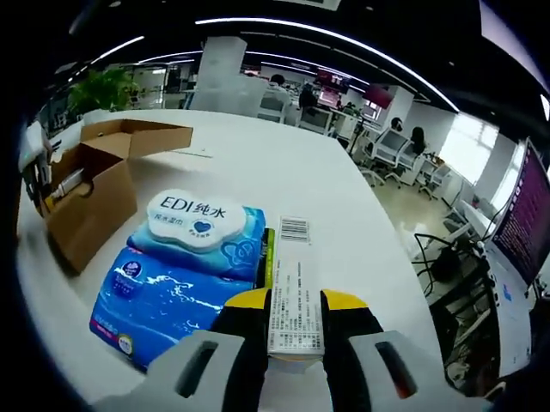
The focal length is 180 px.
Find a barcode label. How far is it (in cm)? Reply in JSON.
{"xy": [295, 229], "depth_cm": 13.5}
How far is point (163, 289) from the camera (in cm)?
10.3
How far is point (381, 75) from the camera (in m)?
3.817
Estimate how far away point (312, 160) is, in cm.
54.7
